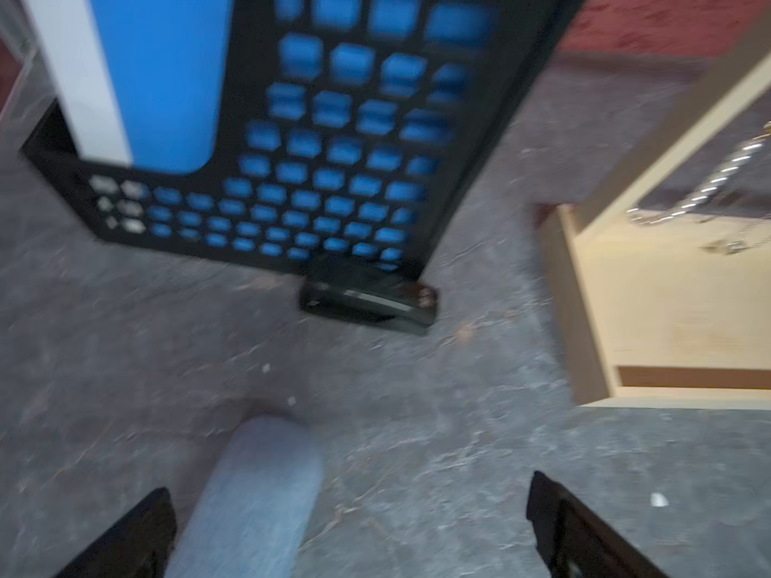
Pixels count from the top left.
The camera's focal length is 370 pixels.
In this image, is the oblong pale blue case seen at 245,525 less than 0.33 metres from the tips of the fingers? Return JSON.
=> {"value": true}
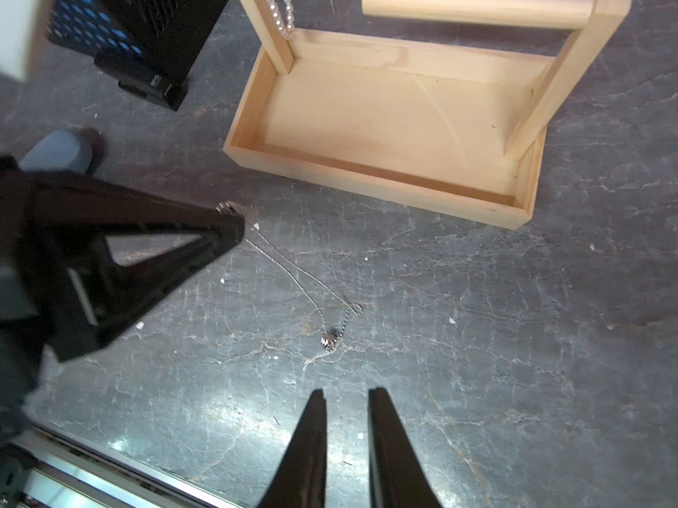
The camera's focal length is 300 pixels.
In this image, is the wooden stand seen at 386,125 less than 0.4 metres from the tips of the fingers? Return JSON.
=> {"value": true}
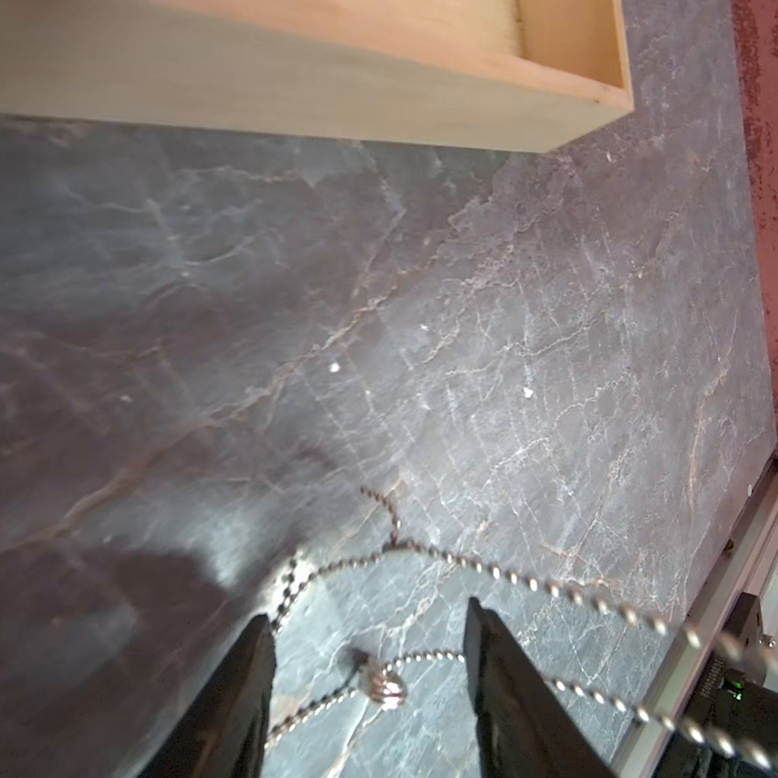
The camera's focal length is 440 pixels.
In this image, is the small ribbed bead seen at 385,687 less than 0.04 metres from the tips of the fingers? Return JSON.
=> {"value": false}
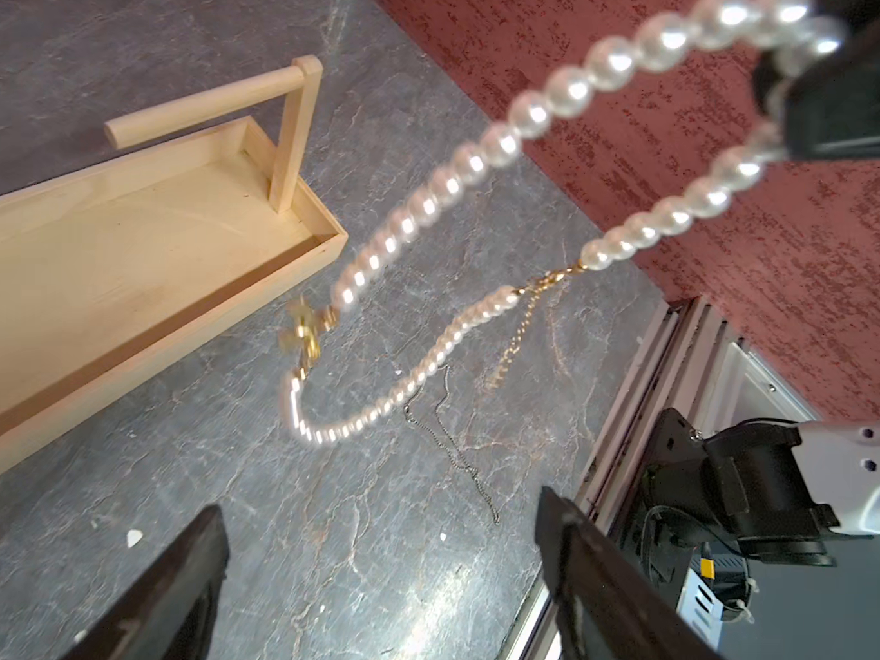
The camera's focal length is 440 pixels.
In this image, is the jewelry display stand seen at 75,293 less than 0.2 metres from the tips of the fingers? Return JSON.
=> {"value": false}
